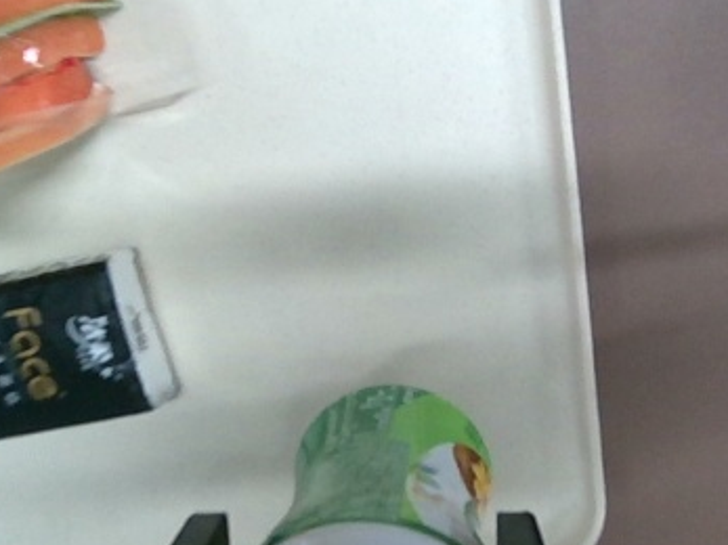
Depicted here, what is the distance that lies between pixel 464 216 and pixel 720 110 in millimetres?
92

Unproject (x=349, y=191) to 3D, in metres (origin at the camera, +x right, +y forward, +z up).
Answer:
(-0.005, 0.279, 0.028)

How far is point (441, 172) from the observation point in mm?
274

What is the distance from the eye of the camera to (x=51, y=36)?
245mm

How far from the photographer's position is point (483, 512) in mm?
191

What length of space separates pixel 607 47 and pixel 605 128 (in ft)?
0.087

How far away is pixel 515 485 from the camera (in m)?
0.299

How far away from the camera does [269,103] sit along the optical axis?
10.80 inches

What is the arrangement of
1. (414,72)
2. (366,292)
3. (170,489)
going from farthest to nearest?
1. (170,489)
2. (366,292)
3. (414,72)

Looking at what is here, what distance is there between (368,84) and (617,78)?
0.271 ft

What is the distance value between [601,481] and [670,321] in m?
0.063

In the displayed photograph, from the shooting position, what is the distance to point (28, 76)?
0.237 m

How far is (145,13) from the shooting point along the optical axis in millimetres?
271

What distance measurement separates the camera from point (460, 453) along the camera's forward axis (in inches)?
7.53

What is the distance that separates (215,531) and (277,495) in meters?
0.178

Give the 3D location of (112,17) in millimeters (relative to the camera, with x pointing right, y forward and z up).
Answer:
(-83, 272, 84)

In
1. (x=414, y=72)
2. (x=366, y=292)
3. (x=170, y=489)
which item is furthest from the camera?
(x=170, y=489)

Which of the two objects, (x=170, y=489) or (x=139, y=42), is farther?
(x=170, y=489)

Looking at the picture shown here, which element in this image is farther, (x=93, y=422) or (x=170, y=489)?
(x=170, y=489)

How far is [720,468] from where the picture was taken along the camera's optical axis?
0.292m

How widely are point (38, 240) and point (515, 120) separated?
173mm

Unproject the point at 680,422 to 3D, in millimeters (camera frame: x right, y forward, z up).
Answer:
(116, 289, -55)

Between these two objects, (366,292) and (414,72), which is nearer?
(414,72)
